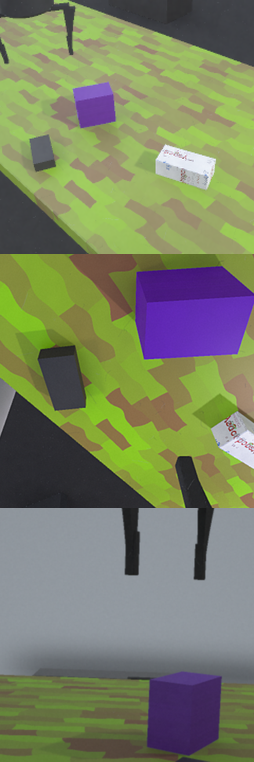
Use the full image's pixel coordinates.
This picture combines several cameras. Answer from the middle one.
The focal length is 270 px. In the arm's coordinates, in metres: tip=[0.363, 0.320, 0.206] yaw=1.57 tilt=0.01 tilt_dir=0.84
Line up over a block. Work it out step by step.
Block: at (63, 377)
Where the gripper would land: (86, 319)
Gap right in the picture ≈ -0.023 m
Gap up in the picture ≈ -0.051 m
Picture right, in the arm's axes = (cos(yaw), sin(yaw)) = (cos(1.57), sin(1.57)) = (0.001, 1.000)
Picture up, in the arm's axes = (-sin(yaw), cos(yaw)) = (-1.000, 0.001)
Move = gap right × picture right + gap up × picture up = -0.023 × (0.001, 1.000) + (-0.051) × (-1.000, 0.001) = (0.051, -0.023) m
Goal = tip + move = (0.363, 0.320) + (0.051, -0.023) = (0.414, 0.297) m
Length of the move = √(0.051² + (-0.023)²) = 0.056 m
Lined up before moving (within 0.02 m)? 0.056 ≥ 0.02, so no
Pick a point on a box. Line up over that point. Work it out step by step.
Box: at (247, 442)
Where the gripper would land: (86, 319)
Gap right in the picture ≈ 0.178 m
Gap up in the picture ≈ -0.130 m
Picture right, in the arm's axes = (cos(yaw), sin(yaw)) = (cos(1.57), sin(1.57)) = (0.001, 1.000)
Picture up, in the arm's axes = (-sin(yaw), cos(yaw)) = (-1.000, 0.001)
Move = gap right × picture right + gap up × picture up = 0.178 × (0.001, 1.000) + (-0.130) × (-1.000, 0.001) = (0.130, 0.178) m
Goal = tip + move = (0.363, 0.320) + (0.130, 0.178) = (0.493, 0.498) m
Length of the move = √(0.130² + 0.178²) = 0.220 m
Lined up before moving (within 0.02 m)? 0.220 ≥ 0.02, so no
